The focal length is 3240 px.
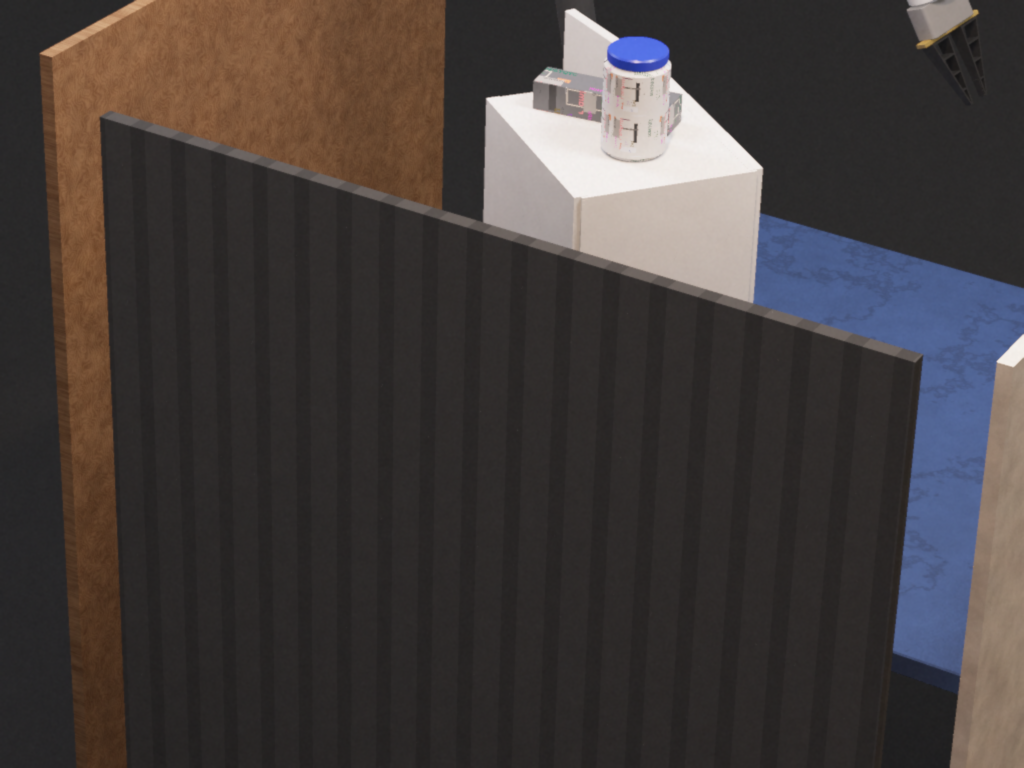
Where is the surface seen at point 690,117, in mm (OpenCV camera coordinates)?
(223, -333, 4044)

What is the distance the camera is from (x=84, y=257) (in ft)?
14.195

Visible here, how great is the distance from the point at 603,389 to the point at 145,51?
1.089m

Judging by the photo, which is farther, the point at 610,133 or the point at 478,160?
the point at 478,160

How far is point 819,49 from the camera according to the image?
7386 mm

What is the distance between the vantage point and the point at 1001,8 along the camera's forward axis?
7617mm

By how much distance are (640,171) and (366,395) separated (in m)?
0.467

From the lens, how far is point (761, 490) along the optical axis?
11.355 feet

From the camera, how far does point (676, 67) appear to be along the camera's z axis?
7.281 metres

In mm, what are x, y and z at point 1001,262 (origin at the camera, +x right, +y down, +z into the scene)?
(984, -244, 6505)

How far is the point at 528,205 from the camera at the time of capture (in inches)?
157.29

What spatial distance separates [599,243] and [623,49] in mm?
235

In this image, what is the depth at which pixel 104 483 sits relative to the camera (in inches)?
178.21

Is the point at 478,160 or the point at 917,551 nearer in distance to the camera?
the point at 917,551

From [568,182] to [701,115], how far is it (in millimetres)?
259

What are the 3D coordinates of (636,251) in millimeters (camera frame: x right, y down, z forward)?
(150, -160, 3909)

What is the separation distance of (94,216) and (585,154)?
2.459ft

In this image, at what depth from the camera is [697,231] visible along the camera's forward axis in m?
3.929

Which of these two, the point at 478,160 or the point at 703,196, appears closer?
the point at 703,196

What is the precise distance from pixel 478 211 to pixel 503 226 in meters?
2.552

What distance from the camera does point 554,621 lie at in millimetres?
3699
